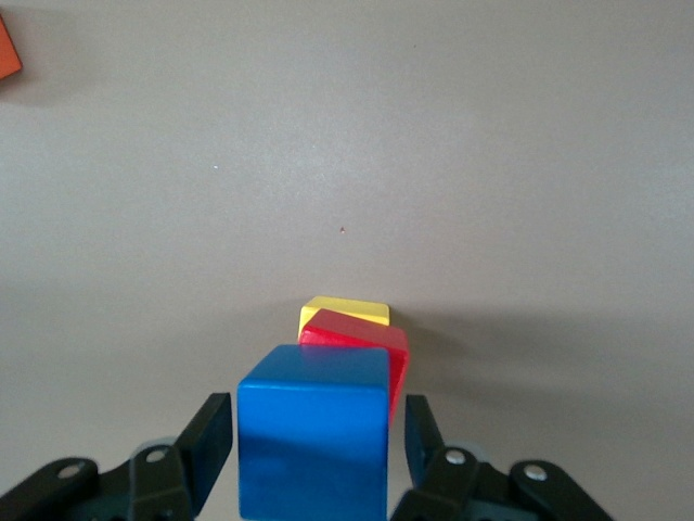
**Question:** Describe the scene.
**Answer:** Two black gripper fingers reach in from the bottom, on either side of a blue block. A red block and a yellow block are just behind it on a plain grey surface. Part of an orange block shows at the top left corner.

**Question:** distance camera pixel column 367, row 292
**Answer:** 27.8 centimeters

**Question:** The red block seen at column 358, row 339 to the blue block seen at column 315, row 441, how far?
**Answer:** 5.5 centimeters

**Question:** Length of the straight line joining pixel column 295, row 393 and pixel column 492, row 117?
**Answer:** 21.6 centimeters

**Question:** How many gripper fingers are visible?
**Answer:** Two

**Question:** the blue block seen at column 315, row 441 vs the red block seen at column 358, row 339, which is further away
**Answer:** the red block

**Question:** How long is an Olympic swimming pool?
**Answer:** 50 metres

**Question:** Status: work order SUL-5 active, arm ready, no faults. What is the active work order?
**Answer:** SUL-5

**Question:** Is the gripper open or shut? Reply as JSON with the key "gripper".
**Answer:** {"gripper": "open"}

